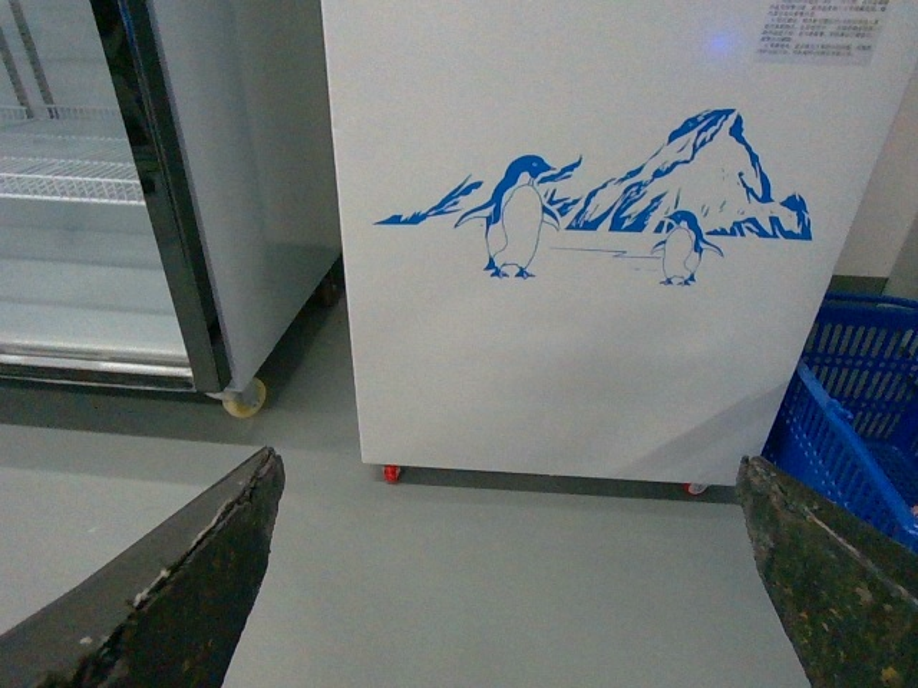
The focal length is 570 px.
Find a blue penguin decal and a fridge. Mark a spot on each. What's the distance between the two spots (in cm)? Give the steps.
Blue penguin decal: at (683, 244), depth ≈ 56.0 cm
Fridge: at (600, 197), depth ≈ 54.8 cm
Offset across the image ≈ 9.5 cm
Depth offset = 56.0 - 54.8 = 1.2 cm
Total distance = sqrt(offset across the image^2 + depth offset^2) = sqrt(9.5^2 + 1.2^2) = 9.6 cm
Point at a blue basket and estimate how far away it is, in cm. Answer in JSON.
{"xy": [842, 436], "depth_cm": 58.6}
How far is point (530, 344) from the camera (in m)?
0.634
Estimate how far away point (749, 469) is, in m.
0.097
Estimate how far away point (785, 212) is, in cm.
53.4
